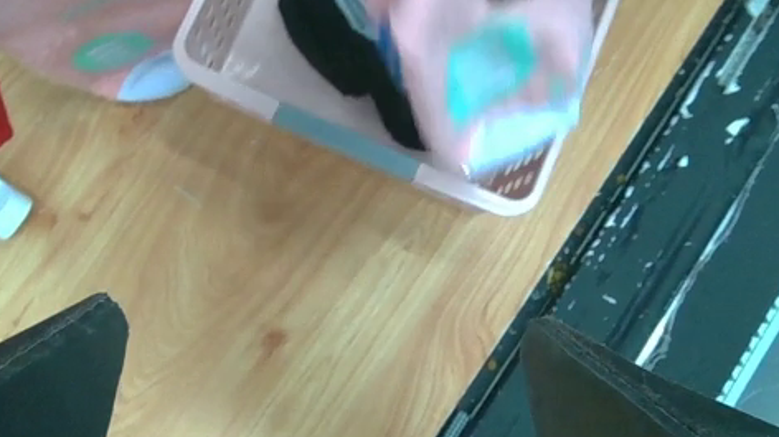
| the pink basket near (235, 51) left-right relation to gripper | Left |
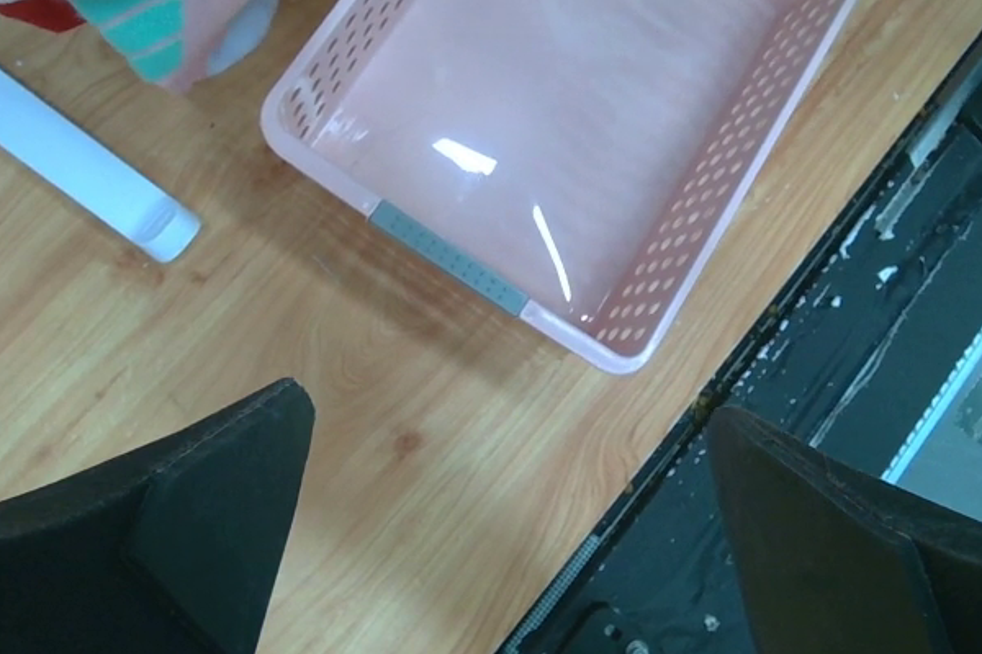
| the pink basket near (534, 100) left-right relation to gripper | Right |
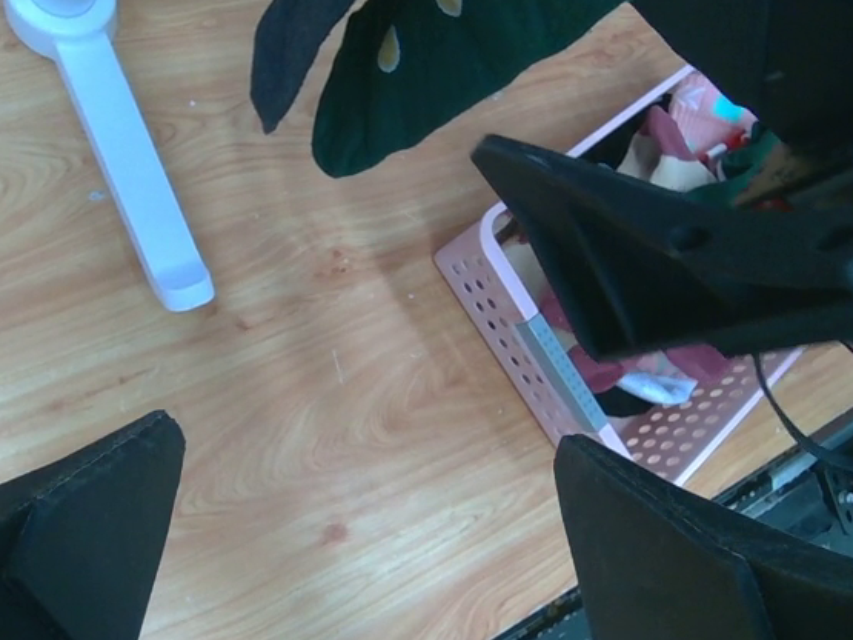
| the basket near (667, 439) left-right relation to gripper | Right |
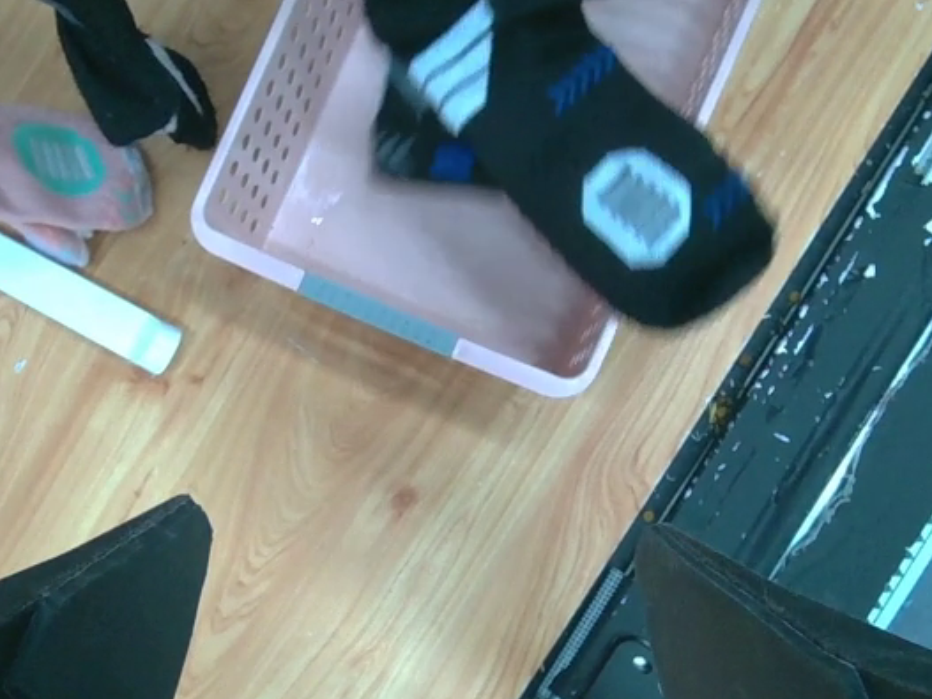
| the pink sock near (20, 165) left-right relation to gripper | Left |
